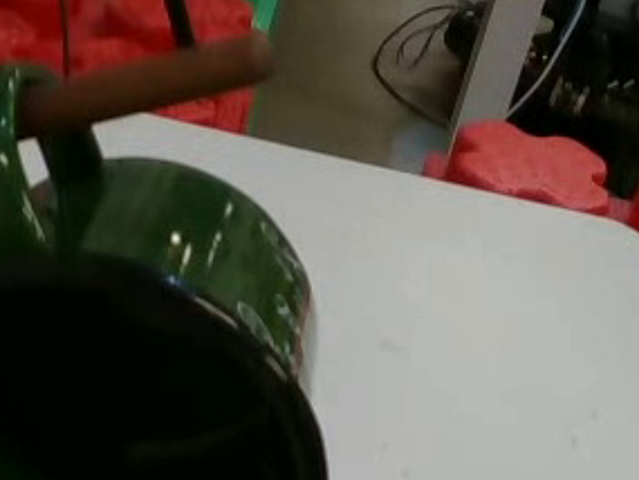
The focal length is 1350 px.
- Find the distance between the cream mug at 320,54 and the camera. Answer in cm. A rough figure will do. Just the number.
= can't see any cream mug
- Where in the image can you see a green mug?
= 90,454
